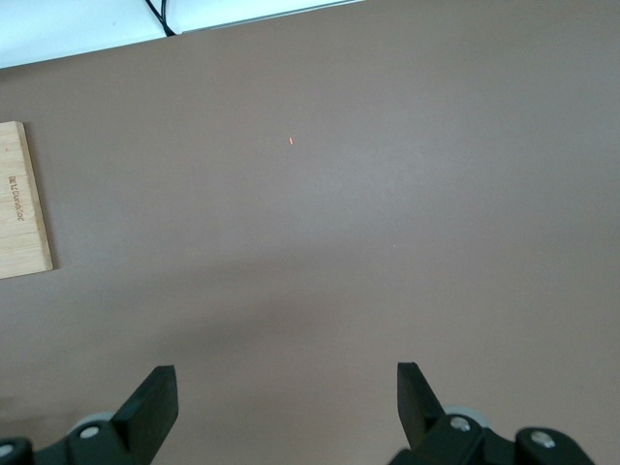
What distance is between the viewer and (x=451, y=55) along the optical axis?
0.58m

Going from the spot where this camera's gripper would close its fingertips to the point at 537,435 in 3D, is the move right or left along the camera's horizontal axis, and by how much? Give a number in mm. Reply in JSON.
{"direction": "right", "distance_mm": 69}

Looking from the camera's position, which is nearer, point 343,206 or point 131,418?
point 131,418

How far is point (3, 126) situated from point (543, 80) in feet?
2.79

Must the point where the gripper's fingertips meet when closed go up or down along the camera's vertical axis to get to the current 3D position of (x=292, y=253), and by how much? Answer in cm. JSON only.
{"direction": "up", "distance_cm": 2.9}

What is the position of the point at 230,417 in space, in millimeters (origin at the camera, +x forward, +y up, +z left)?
(613, -301, 136)

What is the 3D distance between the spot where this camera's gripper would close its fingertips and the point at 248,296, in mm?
453

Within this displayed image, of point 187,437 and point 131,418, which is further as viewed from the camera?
point 187,437

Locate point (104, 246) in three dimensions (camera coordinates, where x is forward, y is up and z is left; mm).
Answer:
(605, -20, 338)

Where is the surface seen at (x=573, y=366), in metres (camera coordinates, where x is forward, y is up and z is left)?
(0.602, -0.215, -0.424)

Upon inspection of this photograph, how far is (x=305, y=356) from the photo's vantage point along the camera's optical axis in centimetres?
60.8

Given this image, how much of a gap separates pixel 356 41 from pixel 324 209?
0.27 m

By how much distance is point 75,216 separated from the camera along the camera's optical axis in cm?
60.3

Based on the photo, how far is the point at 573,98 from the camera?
58.4 centimetres

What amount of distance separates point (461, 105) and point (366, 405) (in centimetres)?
50.5

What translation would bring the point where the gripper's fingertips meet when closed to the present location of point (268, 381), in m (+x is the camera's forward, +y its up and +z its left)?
(0.446, -0.181, 0.060)

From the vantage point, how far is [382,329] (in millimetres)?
604

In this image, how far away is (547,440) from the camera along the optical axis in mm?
93

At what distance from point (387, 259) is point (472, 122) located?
0.25 metres

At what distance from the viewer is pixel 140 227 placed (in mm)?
603

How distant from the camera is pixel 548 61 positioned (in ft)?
1.91

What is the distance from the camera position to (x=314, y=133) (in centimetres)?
59.3

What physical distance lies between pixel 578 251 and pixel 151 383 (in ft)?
2.19

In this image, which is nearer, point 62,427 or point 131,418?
point 131,418

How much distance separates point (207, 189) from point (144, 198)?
10.3 cm
